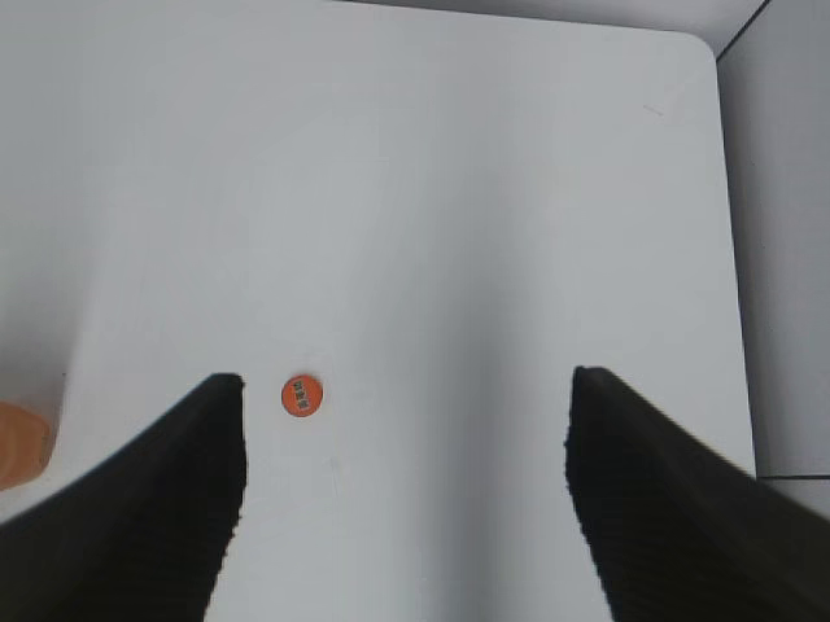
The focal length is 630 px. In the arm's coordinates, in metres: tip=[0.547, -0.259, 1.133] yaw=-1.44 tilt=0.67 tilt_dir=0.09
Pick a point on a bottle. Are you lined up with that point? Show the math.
Bottle: pixel (20, 447)
Where the gripper would land, going straight down: (389, 437)
Error right in the picture ≈ -0.241 m
Error up in the picture ≈ -0.003 m
Picture right, in the arm's axes = (cos(yaw), sin(yaw)) = (cos(-1.44), sin(-1.44)) = (0.130, -0.991)
Picture up, in the arm's axes = (-sin(yaw), cos(yaw)) = (0.991, 0.130)
Move = error right × picture right + error up × picture up = -0.241 × (0.130, -0.991) + (-0.003) × (0.991, 0.130) = (-0.034, 0.238) m
Target = tip + move = (0.547, -0.259) + (-0.034, 0.238) = (0.513, -0.021) m
Distance to move = √((-0.034)² + 0.238²) = 0.240 m
Lined up (within 0.02 m)? 0.240 ≥ 0.02, so no
